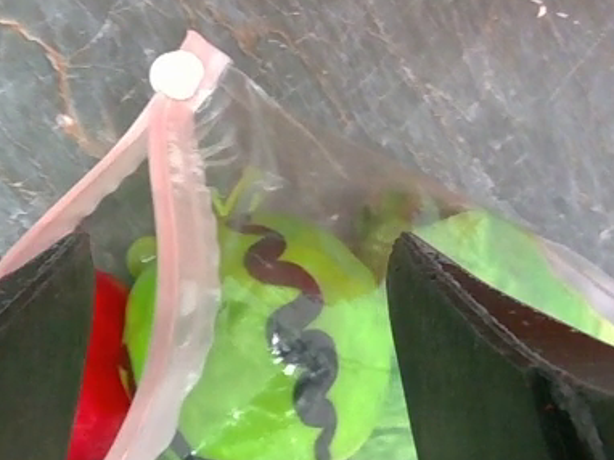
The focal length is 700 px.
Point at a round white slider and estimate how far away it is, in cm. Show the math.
Pixel: (177, 74)
Opposite edges: (152, 64), (200, 82)
Apparent size = √((200 − 152)² + (82 − 64)²) = 51 px
True size ≈ 1.7 cm
Distance = focal length × true size ÷ apparent size = 700 × 1.7 ÷ 51 = 23.3 cm
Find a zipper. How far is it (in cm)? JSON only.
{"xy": [172, 214], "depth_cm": 17.6}
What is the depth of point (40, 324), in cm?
10.8
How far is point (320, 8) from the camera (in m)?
0.34
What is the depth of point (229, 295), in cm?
17.5
